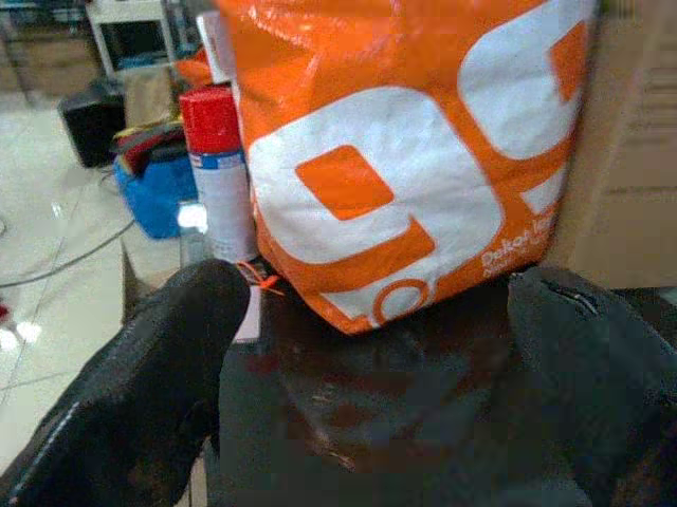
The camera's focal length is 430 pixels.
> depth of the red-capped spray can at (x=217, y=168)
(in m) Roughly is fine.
0.42 meters
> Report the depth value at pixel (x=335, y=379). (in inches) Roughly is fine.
14 inches
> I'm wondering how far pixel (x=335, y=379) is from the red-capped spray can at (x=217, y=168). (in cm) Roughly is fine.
23 centimeters
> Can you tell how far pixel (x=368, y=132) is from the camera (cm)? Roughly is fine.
31 centimeters
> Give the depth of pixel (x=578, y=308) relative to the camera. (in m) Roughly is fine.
0.08 meters
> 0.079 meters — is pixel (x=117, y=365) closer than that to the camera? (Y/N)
Y
